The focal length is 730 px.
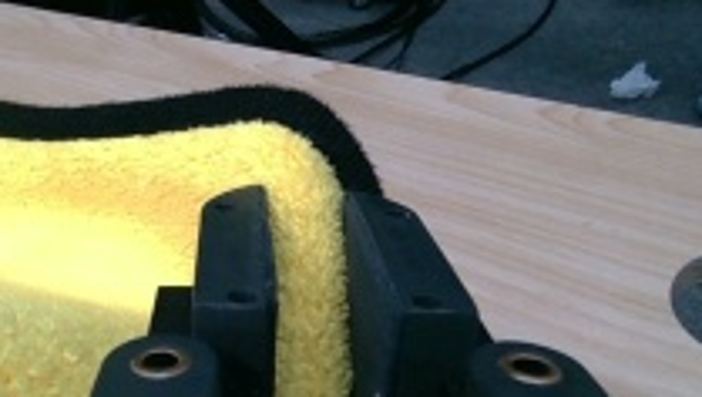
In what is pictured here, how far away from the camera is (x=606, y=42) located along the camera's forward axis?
1.444 m

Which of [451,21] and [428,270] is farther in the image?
[451,21]

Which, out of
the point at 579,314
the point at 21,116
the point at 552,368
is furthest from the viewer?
the point at 579,314

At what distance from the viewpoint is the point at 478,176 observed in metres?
0.331

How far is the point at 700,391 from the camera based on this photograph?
0.806 feet

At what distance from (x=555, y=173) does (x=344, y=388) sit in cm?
25.4

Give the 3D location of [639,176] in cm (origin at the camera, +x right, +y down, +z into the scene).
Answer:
(11.5, -0.8, 31.7)

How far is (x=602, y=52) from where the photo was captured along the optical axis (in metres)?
1.423

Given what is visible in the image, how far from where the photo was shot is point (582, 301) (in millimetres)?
277

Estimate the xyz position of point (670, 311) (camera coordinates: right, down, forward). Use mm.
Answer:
(109, 39, 269)

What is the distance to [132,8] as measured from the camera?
1.420 metres

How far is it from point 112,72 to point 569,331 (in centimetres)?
31.0

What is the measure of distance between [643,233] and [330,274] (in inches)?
9.03

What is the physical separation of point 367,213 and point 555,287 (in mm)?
202

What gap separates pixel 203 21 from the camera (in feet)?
4.911

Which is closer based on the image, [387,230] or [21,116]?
[387,230]

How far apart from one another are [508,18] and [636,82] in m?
0.334

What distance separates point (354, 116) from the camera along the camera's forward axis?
1.226 feet

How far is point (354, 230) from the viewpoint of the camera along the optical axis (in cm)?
9.4

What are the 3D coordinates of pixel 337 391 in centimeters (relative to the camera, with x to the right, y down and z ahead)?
(-0.2, 2.3, 8.8)

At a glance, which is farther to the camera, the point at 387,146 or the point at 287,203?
the point at 387,146

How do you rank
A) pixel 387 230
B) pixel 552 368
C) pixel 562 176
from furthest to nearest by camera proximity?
pixel 562 176 → pixel 387 230 → pixel 552 368

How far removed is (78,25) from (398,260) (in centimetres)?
47.2
